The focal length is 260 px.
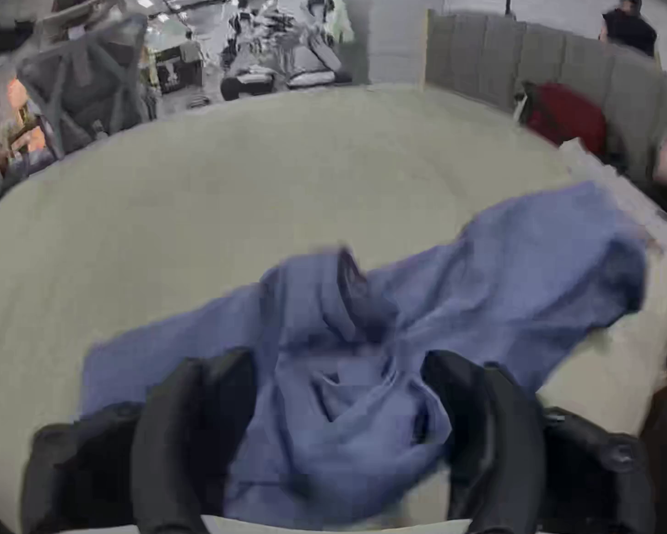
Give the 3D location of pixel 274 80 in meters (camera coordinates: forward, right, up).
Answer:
(2.782, -0.793, 2.434)

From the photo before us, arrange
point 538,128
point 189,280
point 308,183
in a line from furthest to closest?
point 538,128
point 308,183
point 189,280

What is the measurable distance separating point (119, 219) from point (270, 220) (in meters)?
0.189

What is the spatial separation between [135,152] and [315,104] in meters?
0.438

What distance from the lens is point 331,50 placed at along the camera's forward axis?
2.135 metres

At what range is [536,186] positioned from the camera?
0.313 metres

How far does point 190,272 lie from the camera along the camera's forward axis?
0.607 ft

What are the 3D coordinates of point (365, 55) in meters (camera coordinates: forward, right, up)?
(2.280, 0.354, 2.379)

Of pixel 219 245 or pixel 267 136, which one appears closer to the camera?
pixel 219 245

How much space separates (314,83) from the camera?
7.356 feet

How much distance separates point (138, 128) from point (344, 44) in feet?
10.918

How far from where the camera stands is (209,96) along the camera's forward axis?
3058mm

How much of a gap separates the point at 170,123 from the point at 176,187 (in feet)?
1.352

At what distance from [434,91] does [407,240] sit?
3.107ft

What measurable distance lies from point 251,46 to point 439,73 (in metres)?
2.973

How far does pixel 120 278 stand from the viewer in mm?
175

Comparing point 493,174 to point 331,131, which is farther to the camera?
point 331,131

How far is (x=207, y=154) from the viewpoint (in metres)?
0.347

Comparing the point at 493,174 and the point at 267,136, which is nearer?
the point at 493,174

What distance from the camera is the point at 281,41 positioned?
8.168 ft

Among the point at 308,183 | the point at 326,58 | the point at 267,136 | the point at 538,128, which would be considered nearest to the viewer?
the point at 308,183

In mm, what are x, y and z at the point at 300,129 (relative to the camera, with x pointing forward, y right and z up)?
(413, -58, 240)

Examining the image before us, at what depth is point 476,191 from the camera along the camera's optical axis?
0.285m
